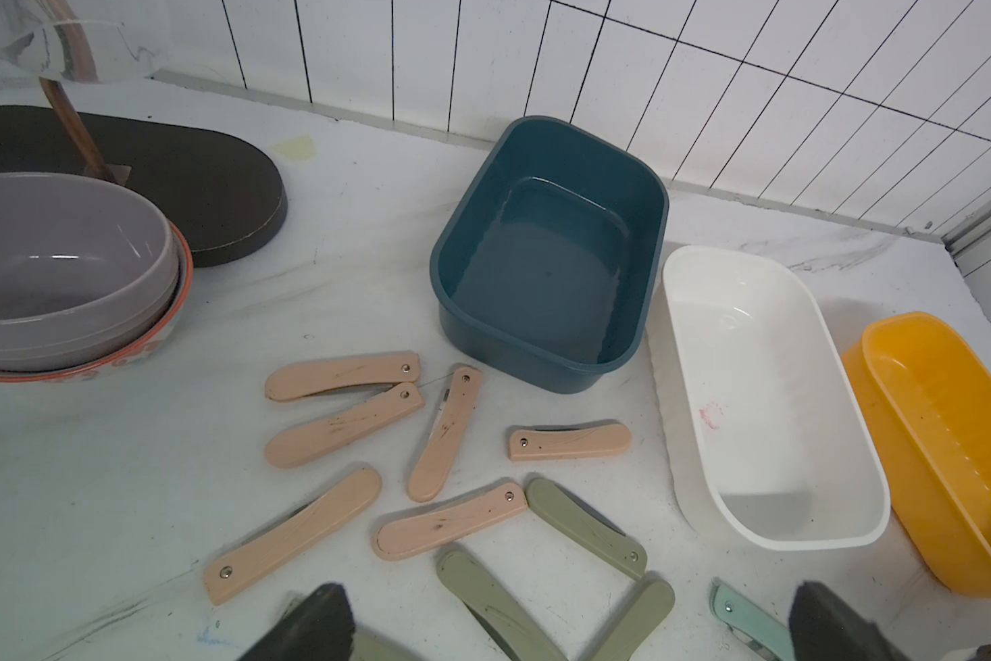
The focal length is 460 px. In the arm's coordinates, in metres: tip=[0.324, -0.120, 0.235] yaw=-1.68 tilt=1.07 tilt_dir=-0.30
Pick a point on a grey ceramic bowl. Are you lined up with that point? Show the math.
Grey ceramic bowl: at (30, 263)
Going straight down, the gripper lands at: (439, 638)
Offset right in the picture ≈ -0.257 m
Offset up in the picture ≈ 0.169 m
Picture right, in the arm's axes = (cos(yaw), sin(yaw)) = (cos(-1.68), sin(-1.68)) = (-0.109, -0.994)
Picture up, in the arm's axes = (-sin(yaw), cos(yaw)) = (0.994, -0.109)
Move = offset right × picture right + offset up × picture up = -0.257 × (-0.109, -0.994) + 0.169 × (0.994, -0.109) = (0.196, 0.237) m
Target = tip + move = (0.324, -0.120) + (0.196, 0.237) = (0.520, 0.117) m
Length of the move = √(0.196² + 0.237²) = 0.308 m
Lined up (within 0.02 m)? 0.308 ≥ 0.02, so no
